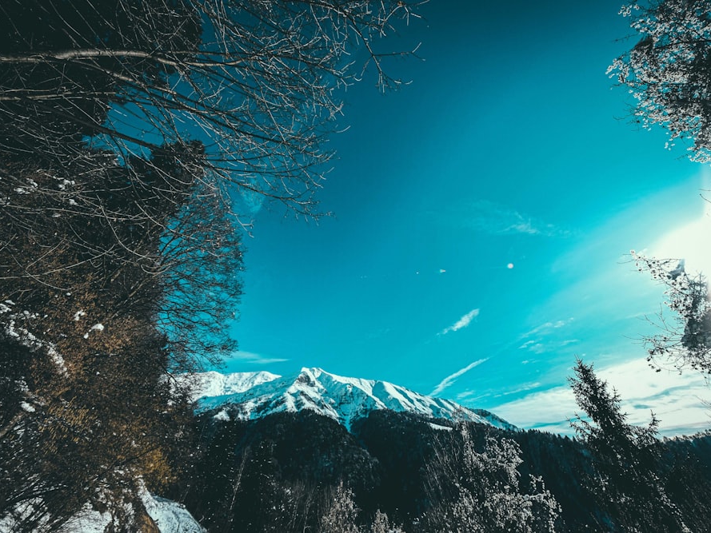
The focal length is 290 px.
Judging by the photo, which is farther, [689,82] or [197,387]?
[197,387]

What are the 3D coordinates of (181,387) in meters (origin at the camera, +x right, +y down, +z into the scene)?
(-5.19, 3.65, 9.02)

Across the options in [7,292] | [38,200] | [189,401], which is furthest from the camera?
[189,401]

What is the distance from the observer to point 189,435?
10.6 metres

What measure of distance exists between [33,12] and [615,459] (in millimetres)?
20245

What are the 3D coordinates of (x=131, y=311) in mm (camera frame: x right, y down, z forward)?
(-6013, 1221, 8206)

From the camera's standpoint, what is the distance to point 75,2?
327 centimetres

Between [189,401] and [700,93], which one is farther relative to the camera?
[189,401]

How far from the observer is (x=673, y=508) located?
32.0 ft

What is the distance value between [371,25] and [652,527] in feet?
56.6

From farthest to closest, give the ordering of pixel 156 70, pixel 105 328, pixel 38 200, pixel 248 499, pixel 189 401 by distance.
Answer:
pixel 248 499, pixel 189 401, pixel 105 328, pixel 38 200, pixel 156 70

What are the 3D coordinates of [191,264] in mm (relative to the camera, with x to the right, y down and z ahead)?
(-4468, -63, 8251)

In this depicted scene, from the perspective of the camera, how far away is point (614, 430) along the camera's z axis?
43.4ft

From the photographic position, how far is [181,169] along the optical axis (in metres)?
3.11

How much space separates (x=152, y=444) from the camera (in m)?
7.12

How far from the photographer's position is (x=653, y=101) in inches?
212

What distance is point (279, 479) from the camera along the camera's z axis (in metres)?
56.6

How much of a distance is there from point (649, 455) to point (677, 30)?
52.0 ft

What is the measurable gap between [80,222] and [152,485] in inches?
280

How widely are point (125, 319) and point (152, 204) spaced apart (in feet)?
13.9

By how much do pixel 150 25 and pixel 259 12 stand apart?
85 centimetres

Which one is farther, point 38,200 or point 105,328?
point 105,328

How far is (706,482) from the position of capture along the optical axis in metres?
10.6
